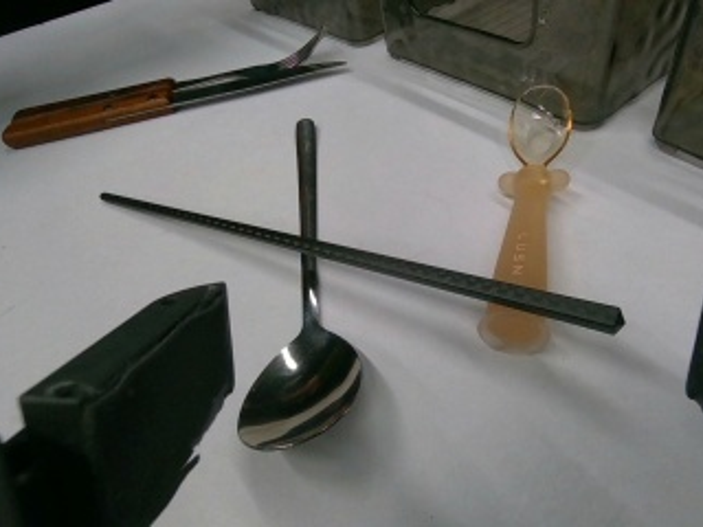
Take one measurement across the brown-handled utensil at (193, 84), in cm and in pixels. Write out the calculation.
Real size ≈ 18.7 cm
Edge pixels: (2, 136), (310, 54)
Apparent size = √((310 − 2)² + (136 − 54)²) = 319 px
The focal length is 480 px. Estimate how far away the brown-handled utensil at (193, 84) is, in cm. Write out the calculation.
Distance from the camera = focal length × real size / apparent size = 480 × 18.7 / 319 = 28.1 cm
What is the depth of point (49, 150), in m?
0.278
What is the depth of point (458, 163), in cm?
21.4
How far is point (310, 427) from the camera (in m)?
0.122
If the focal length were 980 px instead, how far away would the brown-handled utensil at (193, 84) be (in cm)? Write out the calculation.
Distance from the camera = focal length × real size / apparent size = 980 × 18.7 / 319 = 57.4 cm
